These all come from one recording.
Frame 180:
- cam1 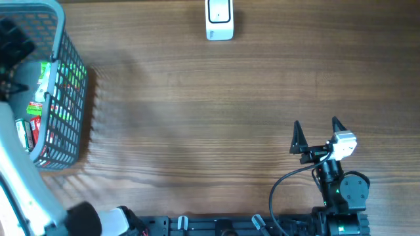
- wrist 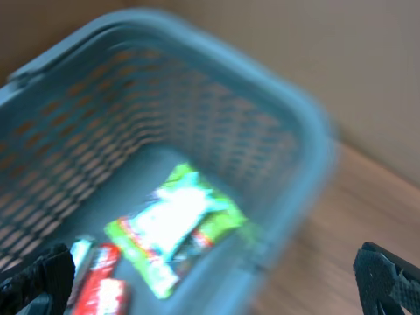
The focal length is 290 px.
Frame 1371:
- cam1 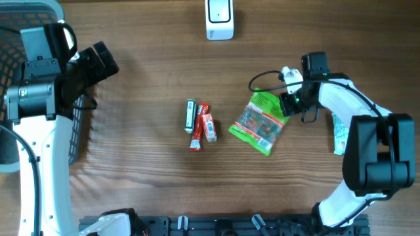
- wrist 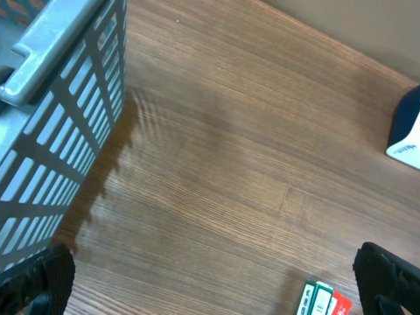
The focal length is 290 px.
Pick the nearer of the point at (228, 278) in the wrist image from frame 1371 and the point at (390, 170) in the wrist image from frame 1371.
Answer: That's the point at (228, 278) in the wrist image from frame 1371.
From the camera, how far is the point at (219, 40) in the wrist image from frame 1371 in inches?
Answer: It's roughly 17.8 inches from the lens.
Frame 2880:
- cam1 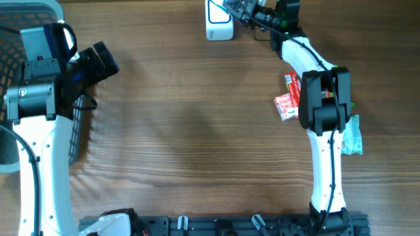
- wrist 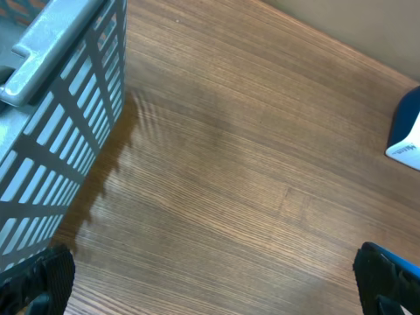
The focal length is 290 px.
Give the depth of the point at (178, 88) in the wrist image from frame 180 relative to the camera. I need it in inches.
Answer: About 15.1 inches from the camera.
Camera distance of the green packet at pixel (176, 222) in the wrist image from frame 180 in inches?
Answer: Roughly 16.9 inches.
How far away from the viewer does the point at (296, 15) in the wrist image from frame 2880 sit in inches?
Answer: That's 19.0 inches.
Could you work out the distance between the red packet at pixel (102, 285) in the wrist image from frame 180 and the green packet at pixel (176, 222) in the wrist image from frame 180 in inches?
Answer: 5.2 inches
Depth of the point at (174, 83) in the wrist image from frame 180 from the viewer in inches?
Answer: About 14.9 inches from the camera.
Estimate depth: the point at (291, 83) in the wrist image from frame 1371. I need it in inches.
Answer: The depth is 17.9 inches.
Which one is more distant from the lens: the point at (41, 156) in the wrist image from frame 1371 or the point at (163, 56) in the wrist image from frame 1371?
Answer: I'd go with the point at (163, 56) in the wrist image from frame 1371.
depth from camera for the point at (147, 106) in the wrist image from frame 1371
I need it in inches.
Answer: Depth: 16.1 inches.
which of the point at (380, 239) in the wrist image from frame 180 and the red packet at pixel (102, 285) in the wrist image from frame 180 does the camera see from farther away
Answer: My answer is the point at (380, 239) in the wrist image from frame 180.
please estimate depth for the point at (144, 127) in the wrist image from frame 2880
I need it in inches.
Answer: The depth is 15.6 inches.
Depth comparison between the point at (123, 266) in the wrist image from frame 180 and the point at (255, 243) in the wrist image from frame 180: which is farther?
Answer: The point at (123, 266) in the wrist image from frame 180.
